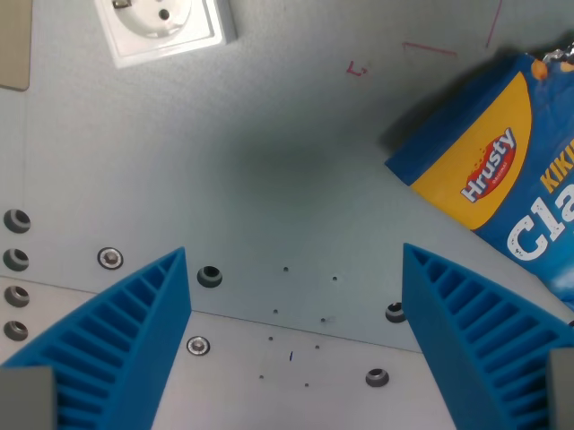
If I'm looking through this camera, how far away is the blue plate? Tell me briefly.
I don't see any blue plate in this image.

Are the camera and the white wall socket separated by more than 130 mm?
yes

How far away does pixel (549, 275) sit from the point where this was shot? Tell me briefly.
Roughly 373 mm.

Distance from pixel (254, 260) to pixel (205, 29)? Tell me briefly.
approx 184 mm

